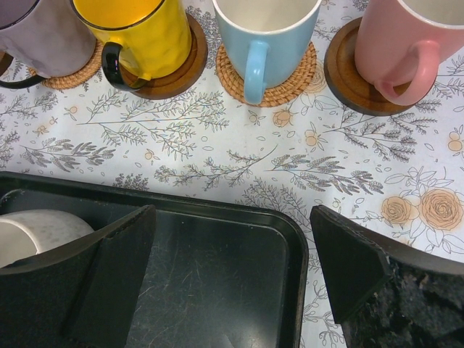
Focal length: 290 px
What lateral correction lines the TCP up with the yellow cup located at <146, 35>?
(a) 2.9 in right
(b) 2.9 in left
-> (b) 2.9 in left
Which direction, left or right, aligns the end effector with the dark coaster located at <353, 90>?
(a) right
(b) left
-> (a) right
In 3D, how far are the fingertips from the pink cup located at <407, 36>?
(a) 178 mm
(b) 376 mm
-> (a) 178 mm
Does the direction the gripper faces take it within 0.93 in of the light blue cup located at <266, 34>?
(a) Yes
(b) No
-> (b) No
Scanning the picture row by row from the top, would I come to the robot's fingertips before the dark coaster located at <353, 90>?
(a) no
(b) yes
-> (a) no
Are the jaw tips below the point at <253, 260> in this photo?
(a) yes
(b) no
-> (b) no
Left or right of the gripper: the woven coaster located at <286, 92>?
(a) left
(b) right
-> (b) right
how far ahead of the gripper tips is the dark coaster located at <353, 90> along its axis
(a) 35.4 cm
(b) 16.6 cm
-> (b) 16.6 cm
